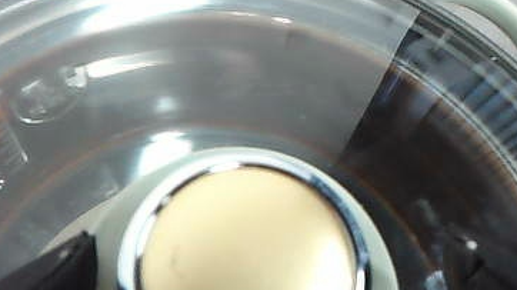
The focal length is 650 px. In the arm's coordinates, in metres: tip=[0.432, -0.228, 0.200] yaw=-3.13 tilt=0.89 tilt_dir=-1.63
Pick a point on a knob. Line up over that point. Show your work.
Knob: pixel (247, 269)
Spot straight below the gripper: (269, 250)
Error right in the image ~ -0.005 m
Error up in the image ~ -0.007 m
Image right, in the arm's axes = (cos(yaw), sin(yaw)) = (cos(-3.13), sin(-3.13)) = (-1.000, -0.012)
Image up, in the arm's axes = (-sin(yaw), cos(yaw)) = (0.012, -1.000)
Move = error right * image right + error up * image up = -0.005 * (-1.000, -0.012) + (-0.007) * (0.012, -1.000) = (0.005, 0.007) m
Target = tip + move = (0.432, -0.228) + (0.005, 0.007) = (0.437, -0.221) m
Distance to move = sqrt(0.005**2 + 0.007**2) = 0.009 m
Lined up to begin with (within 0.02 m)? 0.009 < 0.02, so yes
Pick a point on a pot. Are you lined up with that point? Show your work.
Pot: pixel (487, 13)
Spot straight below the gripper: (269, 250)
Error right in the image ~ 0.087 m
Error up in the image ~ 0.113 m
Image right, in the arm's axes = (cos(yaw), sin(yaw)) = (cos(-3.13), sin(-3.13)) = (-1.000, -0.012)
Image up, in the arm's axes = (-sin(yaw), cos(yaw)) = (0.012, -1.000)
Move = error right * image right + error up * image up = 0.087 * (-1.000, -0.012) + 0.113 * (0.012, -1.000) = (-0.086, -0.114) m
Target = tip + move = (0.432, -0.228) + (-0.086, -0.114) = (0.346, -0.342) m
Distance to move = sqrt((-0.086)**2 + (-0.114)**2) = 0.143 m
Lined up (within 0.02 m)? 0.143 >= 0.02, so no
